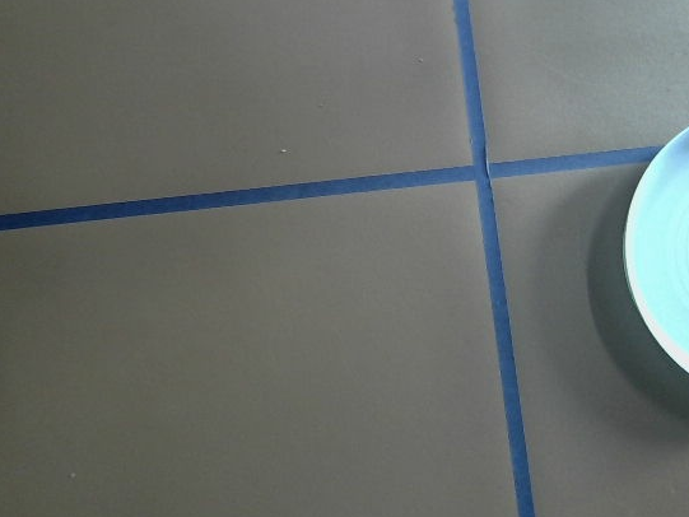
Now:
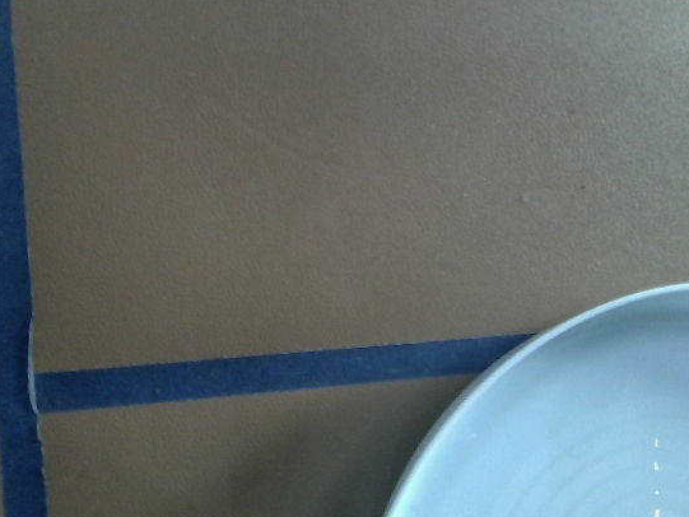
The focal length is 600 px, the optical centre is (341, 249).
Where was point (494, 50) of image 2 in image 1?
[643, 35]
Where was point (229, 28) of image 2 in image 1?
[533, 37]
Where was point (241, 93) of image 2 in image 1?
[539, 61]
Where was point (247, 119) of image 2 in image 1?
[543, 71]
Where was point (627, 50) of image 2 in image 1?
out of view
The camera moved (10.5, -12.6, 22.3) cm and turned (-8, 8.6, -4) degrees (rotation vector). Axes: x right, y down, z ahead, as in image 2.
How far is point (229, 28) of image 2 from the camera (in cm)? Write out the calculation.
Same point in image 1: (533, 37)
Lens distortion: small
Without the rotation = (533, 37) rotated by (8, -8.6, 4) degrees = (463, -41)
Disparity in x = 463 - 229 = 234 px
Pixels from centre = 463 - 341 = 122 px
Depth = (focal length * move right - pixels from centre * move ahead) / disparity = (600 * 10.5 - 122 * 22.3) / 234 = (6300 - 2720.6) / 234 = 3579.4 / 234 = 15.3 cm
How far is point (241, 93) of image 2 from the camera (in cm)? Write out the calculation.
Same point in image 1: (539, 61)
Lens distortion: small
Without the rotation = (539, 61) rotated by (8, -8.6, 4) degrees = (466, -14)
Disparity in x = 466 - 241 = 225 px
Pixels from centre = 466 - 341 = 125 px
Depth = (focal length * move right - pixels from centre * move ahead) / disparity = (600 * 10.5 - 125 * 22.3) / 225 = (6300 - 2787.5) / 225 = 3512.5 / 225 = 15.6 cm
